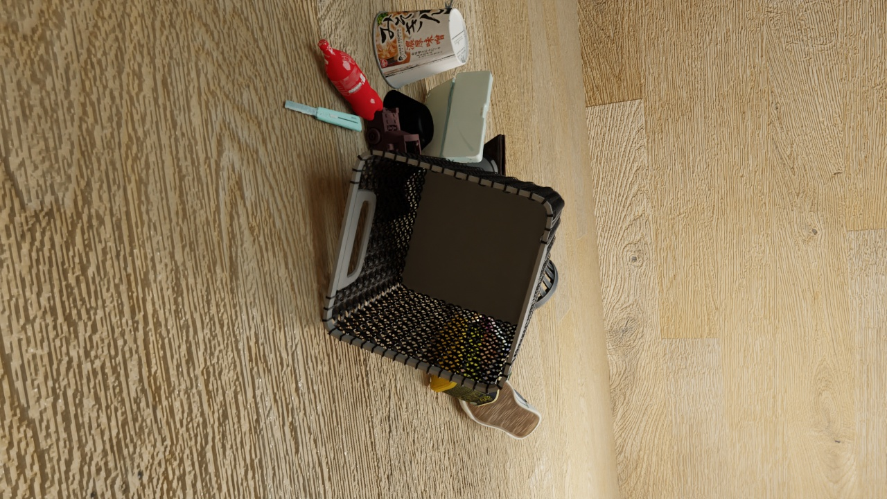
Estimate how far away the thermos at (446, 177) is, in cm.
119.6
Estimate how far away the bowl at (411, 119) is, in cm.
104.7
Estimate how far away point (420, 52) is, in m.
0.961
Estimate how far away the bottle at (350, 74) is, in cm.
87.0
